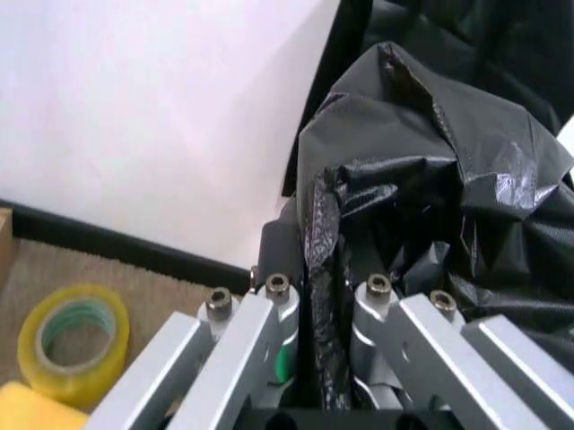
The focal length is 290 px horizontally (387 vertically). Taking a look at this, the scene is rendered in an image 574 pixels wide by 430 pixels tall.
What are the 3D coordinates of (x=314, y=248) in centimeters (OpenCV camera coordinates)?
(1.0, 0.8, 9.9)

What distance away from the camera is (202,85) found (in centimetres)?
37.7

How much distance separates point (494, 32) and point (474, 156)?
31.6 centimetres

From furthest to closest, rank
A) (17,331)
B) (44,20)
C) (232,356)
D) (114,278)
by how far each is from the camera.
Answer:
(114,278) → (17,331) → (44,20) → (232,356)

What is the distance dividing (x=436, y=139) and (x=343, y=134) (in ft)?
0.12

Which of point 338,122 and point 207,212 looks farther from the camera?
point 207,212

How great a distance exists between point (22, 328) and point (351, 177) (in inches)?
17.94

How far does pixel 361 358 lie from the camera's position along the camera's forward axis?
0.09 meters

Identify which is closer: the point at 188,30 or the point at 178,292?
the point at 188,30

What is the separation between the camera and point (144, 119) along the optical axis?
0.39 meters

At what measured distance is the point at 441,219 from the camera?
4.88 inches

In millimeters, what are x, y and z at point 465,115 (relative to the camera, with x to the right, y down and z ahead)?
(77, -33, 125)

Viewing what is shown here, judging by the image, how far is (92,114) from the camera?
38.5cm

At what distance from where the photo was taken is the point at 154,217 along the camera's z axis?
0.47 m

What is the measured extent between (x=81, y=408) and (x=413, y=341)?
44.5 cm

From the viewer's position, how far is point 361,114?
121 mm

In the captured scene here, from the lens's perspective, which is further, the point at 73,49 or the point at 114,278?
the point at 114,278

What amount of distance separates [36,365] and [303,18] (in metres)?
0.45

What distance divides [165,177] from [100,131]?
0.10 m

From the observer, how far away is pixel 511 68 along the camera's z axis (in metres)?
0.34

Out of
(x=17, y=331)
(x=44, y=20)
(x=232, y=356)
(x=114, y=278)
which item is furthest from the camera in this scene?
(x=114, y=278)

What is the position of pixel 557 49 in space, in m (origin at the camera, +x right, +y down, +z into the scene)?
(0.303, -0.140, 0.323)

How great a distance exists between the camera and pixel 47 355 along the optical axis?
1.260 ft
